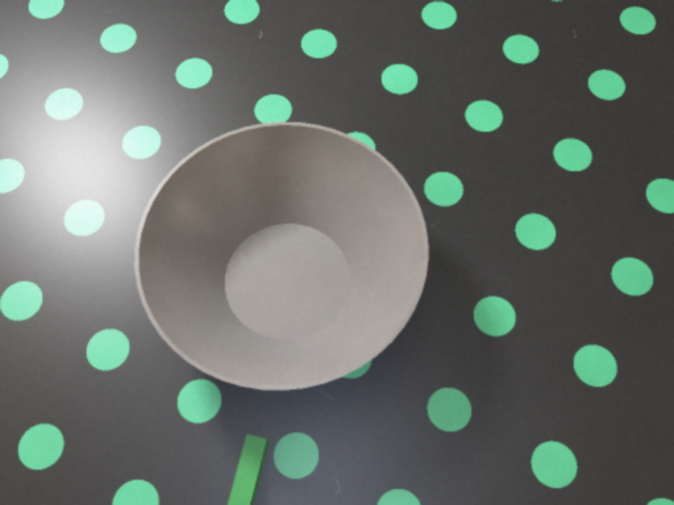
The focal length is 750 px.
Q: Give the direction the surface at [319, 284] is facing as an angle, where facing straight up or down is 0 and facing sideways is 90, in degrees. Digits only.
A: 0
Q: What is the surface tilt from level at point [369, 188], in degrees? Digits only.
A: 53
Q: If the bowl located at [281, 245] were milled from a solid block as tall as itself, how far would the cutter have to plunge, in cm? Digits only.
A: 4.2
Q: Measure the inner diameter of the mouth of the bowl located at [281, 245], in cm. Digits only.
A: 12.8
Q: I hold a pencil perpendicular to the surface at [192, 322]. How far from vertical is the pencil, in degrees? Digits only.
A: 51
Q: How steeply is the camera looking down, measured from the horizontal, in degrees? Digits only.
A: 66
